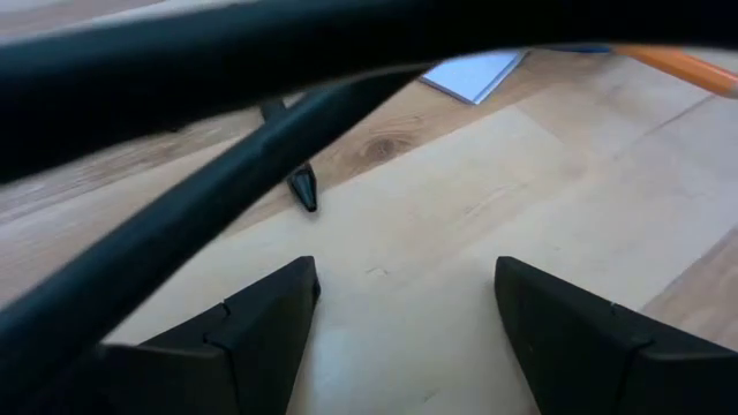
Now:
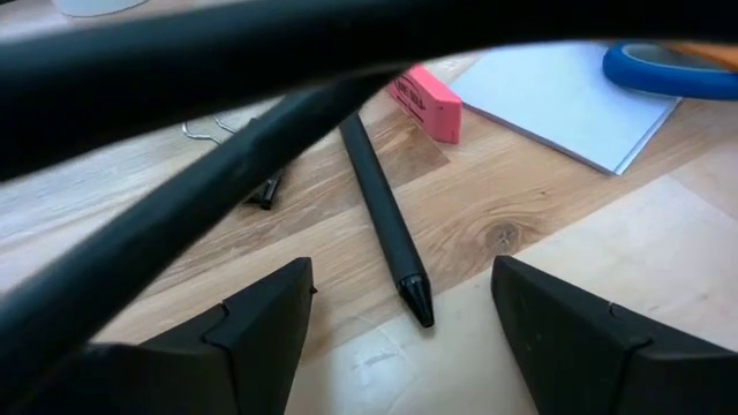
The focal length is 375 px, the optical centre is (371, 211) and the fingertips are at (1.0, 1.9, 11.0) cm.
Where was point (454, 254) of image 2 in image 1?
[340, 162]
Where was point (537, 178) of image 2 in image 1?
[413, 106]
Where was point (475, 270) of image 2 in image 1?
[355, 173]
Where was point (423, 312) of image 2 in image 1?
[309, 200]
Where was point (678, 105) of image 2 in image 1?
[526, 56]
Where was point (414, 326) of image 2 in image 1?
[303, 214]
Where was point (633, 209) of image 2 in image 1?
[486, 128]
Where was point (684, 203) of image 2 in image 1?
[523, 125]
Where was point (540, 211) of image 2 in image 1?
[413, 130]
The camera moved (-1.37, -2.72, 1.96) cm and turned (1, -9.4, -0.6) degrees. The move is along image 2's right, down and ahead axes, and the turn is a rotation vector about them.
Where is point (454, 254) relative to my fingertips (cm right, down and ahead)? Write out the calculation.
Match in image 1: (340, 162)
Lens distortion: small
Without the rotation = (340, 162) rotated by (-1, 9.4, 0.6) degrees = (402, 169)
Shift in y = 169 − 254 = -85 px
Pixels from centre = 169 − 211 = -42 px
Depth = (focal length × move down − pixels from centre × move ahead) / shift = (375 × (-2.72) − (-42) × 1.96) / (-85) = (-1020 − (-82.32)) / (-85) = -937.68 / (-85) = 11.0 cm
Right of the camera = (x − centre x) × depth / focal length = (454 − 371) × 11.0 / 375 = 2.4 cm
Down from the camera = (y − centre y) × depth / focal length = (254 − 211) × 11.0 / 375 = 1.3 cm
From the fingertips = (right, down, depth) − fingertips = (2.4, 1.3, 11.0) − (1.0, 1.9, 11.0) = (1.4, -0.6, 0.0) cm
Between the fingers? yes
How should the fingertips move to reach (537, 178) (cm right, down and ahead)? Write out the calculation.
Match in image 1: (413, 106)
Lens distortion: small
Without the rotation = (413, 106) rotated by (-1, 9.4, 0.6) degrees = (478, 110)
Shift in y = 110 − 178 = -68 px
Pixels from centre = 110 − 211 = -101 px
Depth = (focal length × move down − pixels from centre × move ahead) / shift = (375 × (-2.72) − (-101) × 1.96) / (-68) = (-1020 − (-197.96)) / (-68) = -822.04 / (-68) = 12.1 cm
Right of the camera = (x − centre x) × depth / focal length = (537 − 371) × 12.1 / 375 = 5.4 cm
Down from the camera = (y − centre y) × depth / focal length = (178 − 211) × 12.1 / 375 = -1.1 cm
From the fingertips = (right, down, depth) − fingertips = (5.4, -1.1, 12.1) − (1.0, 1.9, 11.0) = (4.4, -3.0, 1.1) cm
Between the fingers? no
